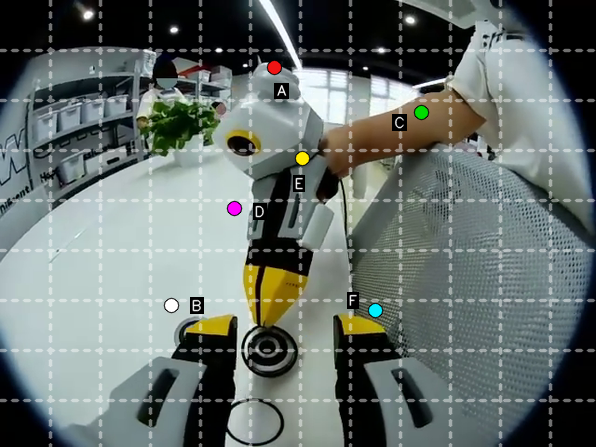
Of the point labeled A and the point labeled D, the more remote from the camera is the point labeled D.
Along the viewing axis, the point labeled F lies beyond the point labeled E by 5.1 cm.
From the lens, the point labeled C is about 18.3 cm away.
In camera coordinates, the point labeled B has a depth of 17.3 cm.
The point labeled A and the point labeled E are 7.8 cm apart.
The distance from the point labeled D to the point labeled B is 24.2 cm.
